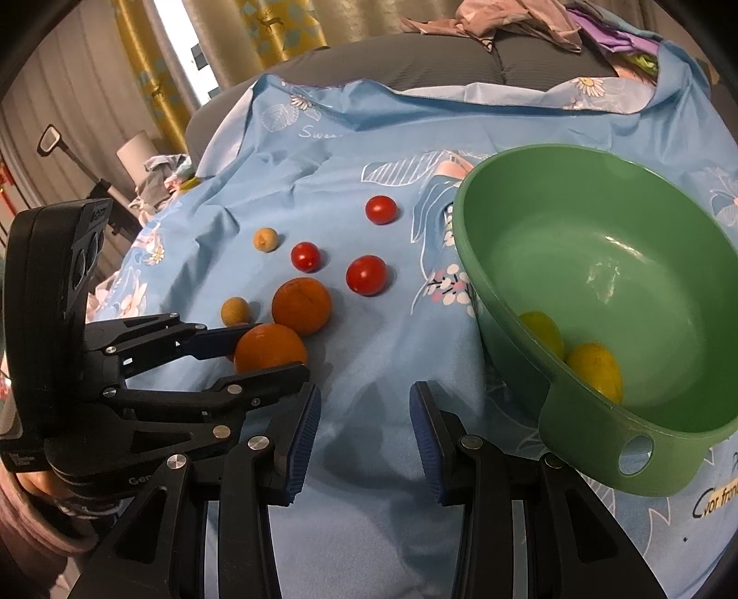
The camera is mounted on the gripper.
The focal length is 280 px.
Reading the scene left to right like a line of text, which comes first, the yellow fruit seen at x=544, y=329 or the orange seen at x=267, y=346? the orange
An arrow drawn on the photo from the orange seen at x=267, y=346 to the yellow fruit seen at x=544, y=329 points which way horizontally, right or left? right
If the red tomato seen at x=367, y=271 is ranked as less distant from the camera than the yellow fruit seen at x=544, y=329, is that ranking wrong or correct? wrong
